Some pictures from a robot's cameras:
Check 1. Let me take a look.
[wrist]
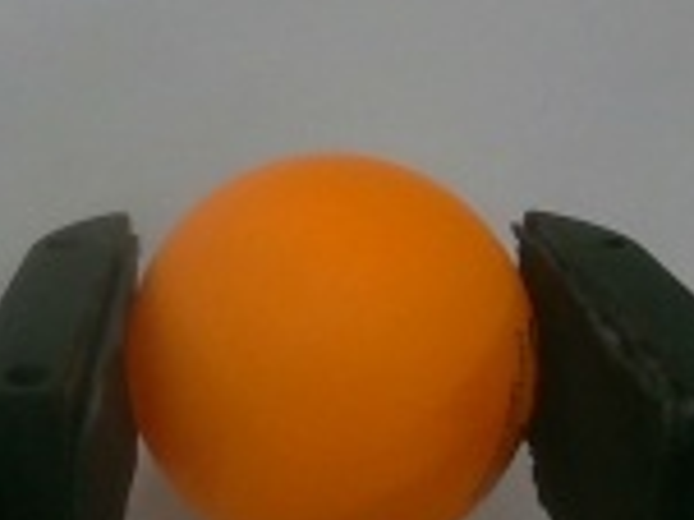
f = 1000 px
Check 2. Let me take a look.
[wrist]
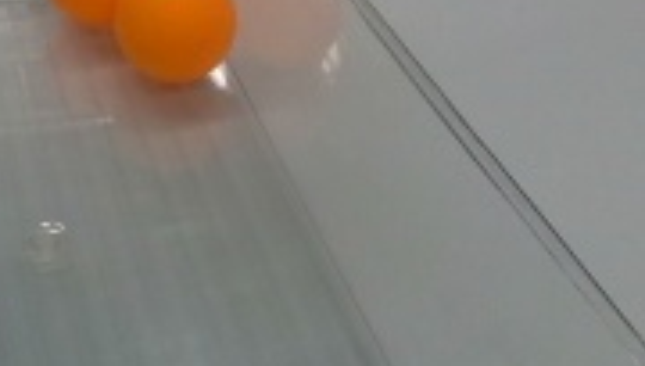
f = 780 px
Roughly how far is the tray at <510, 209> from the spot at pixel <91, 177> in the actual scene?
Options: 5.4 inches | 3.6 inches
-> 5.4 inches
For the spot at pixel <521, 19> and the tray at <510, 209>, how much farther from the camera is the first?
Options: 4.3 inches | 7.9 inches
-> 7.9 inches
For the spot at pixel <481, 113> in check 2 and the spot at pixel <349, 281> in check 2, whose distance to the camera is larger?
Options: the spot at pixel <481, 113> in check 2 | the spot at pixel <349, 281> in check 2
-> the spot at pixel <481, 113> in check 2
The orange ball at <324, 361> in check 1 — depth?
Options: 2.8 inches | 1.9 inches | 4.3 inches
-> 2.8 inches
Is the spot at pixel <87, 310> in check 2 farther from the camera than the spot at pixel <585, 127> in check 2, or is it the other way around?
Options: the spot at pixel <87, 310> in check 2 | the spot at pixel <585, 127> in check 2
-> the spot at pixel <585, 127> in check 2
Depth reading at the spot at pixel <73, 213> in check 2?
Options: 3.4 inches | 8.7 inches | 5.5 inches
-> 8.7 inches
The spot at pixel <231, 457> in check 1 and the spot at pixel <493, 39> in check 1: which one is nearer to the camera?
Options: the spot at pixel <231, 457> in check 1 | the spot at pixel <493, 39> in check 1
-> the spot at pixel <231, 457> in check 1
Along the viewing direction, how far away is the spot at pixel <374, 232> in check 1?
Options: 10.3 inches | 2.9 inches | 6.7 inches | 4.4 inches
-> 2.9 inches
